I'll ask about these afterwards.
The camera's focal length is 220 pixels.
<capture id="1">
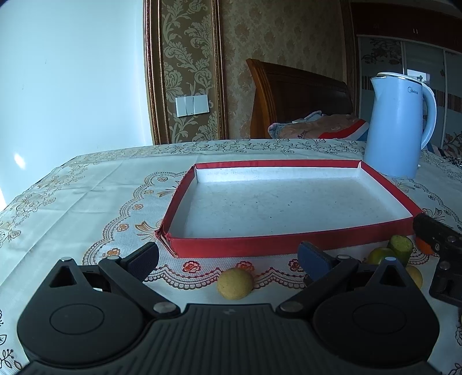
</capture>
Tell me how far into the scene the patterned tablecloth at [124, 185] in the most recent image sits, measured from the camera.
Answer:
39.1 cm
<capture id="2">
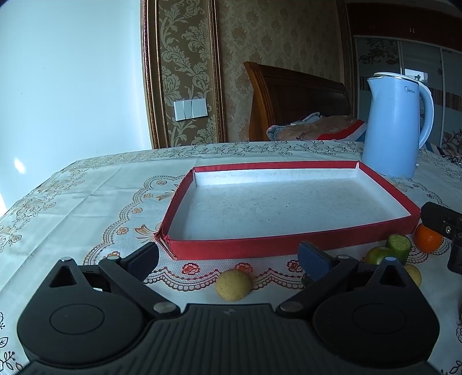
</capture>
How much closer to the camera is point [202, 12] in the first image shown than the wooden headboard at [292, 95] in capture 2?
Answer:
58.9 cm
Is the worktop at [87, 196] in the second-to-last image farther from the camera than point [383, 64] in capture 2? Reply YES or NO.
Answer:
NO
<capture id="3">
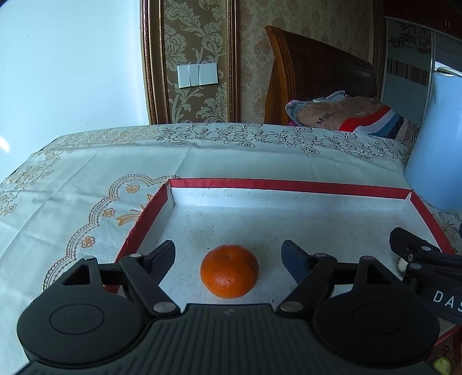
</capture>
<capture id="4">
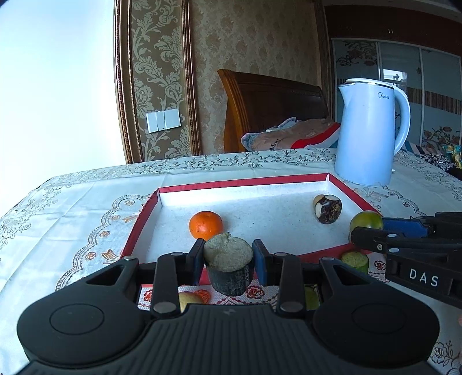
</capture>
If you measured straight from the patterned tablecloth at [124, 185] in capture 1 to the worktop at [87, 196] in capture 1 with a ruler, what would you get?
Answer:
8.2 cm
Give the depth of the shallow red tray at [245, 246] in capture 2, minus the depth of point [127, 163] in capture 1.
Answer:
-30.6 cm
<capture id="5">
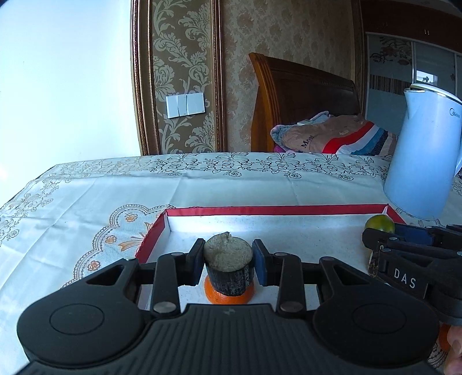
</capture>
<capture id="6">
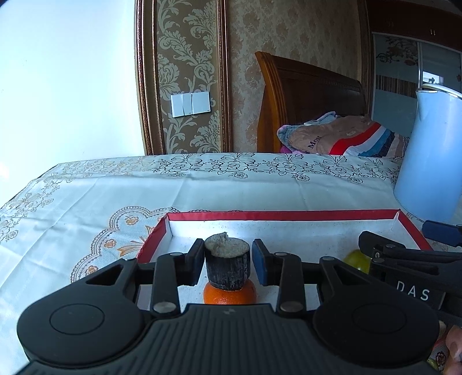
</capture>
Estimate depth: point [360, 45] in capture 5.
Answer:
197.9 cm
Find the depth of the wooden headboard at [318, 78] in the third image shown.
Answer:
112.2 cm
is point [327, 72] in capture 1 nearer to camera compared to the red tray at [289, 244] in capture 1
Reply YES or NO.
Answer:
NO
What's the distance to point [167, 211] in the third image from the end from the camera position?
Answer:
34.9 cm
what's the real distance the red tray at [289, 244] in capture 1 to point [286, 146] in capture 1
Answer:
42.7 cm
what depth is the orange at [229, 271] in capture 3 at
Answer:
14.3 cm
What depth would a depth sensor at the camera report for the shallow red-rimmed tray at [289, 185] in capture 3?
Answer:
23.1 cm
